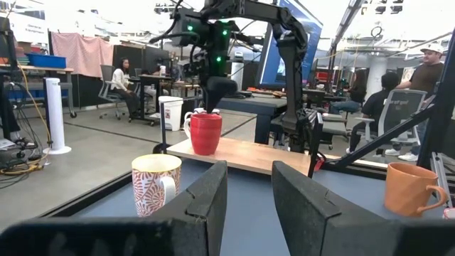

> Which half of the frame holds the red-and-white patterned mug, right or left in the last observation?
left
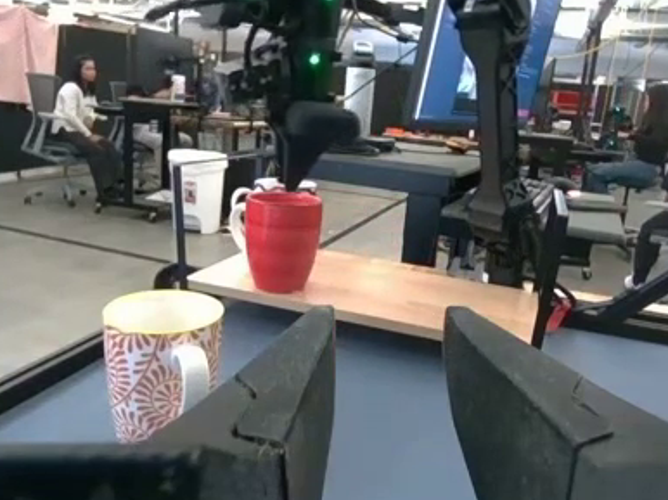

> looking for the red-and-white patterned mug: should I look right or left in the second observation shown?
left
